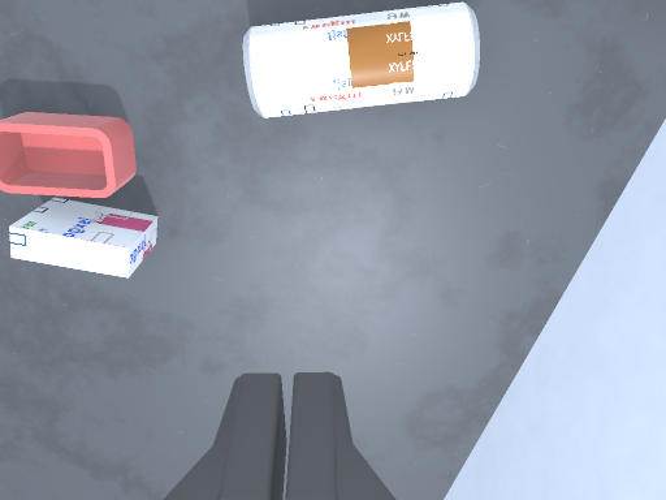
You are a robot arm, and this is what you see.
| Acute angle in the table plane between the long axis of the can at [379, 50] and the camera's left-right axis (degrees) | 6 degrees |
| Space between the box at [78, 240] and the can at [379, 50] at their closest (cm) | 12 centimetres |
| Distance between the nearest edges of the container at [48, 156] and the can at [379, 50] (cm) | 9 centimetres |
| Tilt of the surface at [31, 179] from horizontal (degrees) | 90 degrees |
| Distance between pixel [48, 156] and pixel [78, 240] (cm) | 8 centimetres |
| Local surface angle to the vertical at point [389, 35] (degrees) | 58 degrees |
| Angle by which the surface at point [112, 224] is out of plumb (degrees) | 0 degrees |
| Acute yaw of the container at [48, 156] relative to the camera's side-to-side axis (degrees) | 3 degrees |
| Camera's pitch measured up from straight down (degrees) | 24 degrees |
